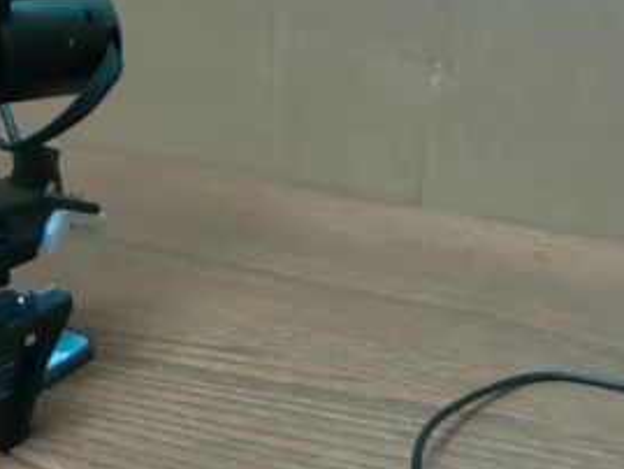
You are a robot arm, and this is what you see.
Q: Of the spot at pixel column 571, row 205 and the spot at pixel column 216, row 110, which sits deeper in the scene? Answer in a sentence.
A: That would be the spot at pixel column 216, row 110.
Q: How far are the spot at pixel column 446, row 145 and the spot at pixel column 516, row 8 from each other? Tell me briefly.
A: 12.2 cm
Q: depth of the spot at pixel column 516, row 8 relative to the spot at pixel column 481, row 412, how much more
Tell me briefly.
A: 14.6 cm.
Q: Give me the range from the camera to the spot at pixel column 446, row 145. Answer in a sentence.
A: Its depth is about 61.2 cm.
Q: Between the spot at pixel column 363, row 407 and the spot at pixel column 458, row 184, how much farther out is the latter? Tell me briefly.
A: 21.6 cm farther.
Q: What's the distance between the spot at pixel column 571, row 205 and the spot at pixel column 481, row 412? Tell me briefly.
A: 25.0 cm or so.
